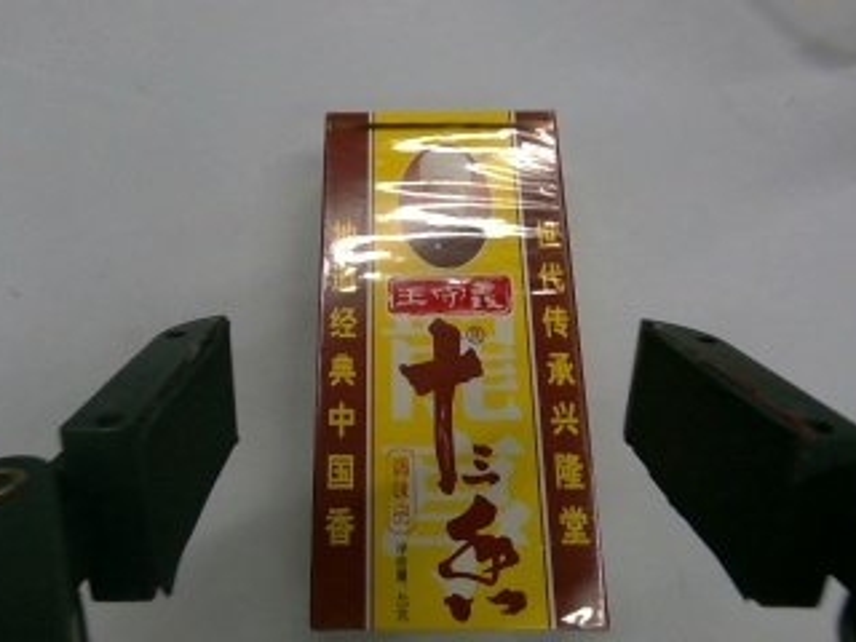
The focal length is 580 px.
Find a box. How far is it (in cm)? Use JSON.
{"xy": [458, 547], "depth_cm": 11.6}
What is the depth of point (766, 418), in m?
0.070
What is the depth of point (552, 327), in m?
0.130
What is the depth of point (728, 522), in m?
0.078
